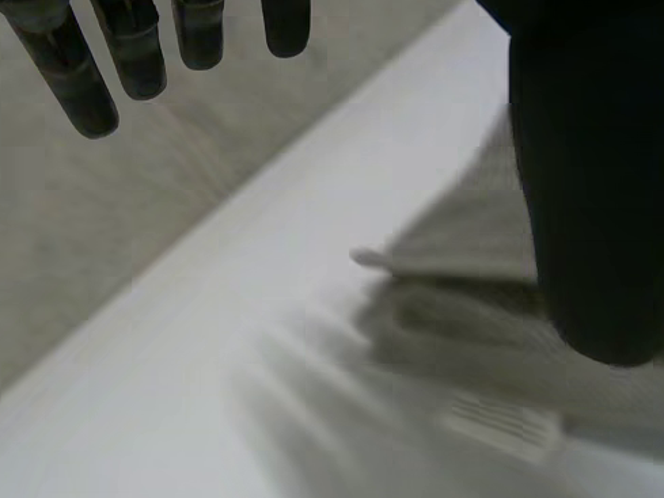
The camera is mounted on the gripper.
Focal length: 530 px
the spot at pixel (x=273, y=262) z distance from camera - 525 mm
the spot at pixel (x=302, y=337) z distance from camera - 428 mm
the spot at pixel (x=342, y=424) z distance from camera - 351 mm
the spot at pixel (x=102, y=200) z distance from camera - 614 mm
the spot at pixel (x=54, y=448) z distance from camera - 455 mm
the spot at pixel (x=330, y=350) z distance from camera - 404 mm
